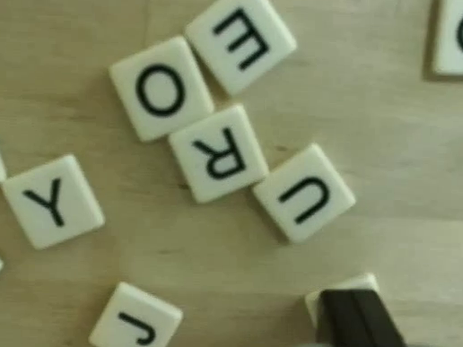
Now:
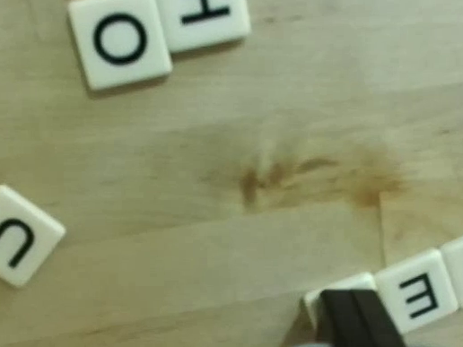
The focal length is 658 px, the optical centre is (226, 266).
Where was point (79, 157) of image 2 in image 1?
[392, 133]
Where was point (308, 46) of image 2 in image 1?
out of view
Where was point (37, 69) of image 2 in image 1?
[387, 40]
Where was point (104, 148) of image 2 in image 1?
[418, 130]
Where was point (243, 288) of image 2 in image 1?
out of view
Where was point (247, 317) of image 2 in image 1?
out of view
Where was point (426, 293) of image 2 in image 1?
out of view
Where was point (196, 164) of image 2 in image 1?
out of view
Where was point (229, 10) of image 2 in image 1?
out of view
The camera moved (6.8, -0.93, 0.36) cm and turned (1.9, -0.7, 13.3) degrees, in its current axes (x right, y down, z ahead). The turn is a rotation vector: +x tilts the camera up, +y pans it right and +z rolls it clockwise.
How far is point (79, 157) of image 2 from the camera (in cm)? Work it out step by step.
Match in image 1: (392, 133)
Lens distortion: small
With the camera's turn undone = (392, 133) rotated by (-1.9, 0.7, -13.3) degrees = (367, 120)
Disparity in x = 367 − 79 = 288 px
Pixels from centre = 367 − 226 = 141 px
Depth = (focal length × move right − pixels from centre × move ahead) / disparity = (658 × 6.8 − 141 × 0.36) / 288 = (4474.4 − 50.76) / 288 = 4423.64 / 288 = 15.4 cm
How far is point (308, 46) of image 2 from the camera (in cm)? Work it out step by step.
Match in image 1: out of view, so can't triangulate
Depth by eye ≈ 15.1 cm
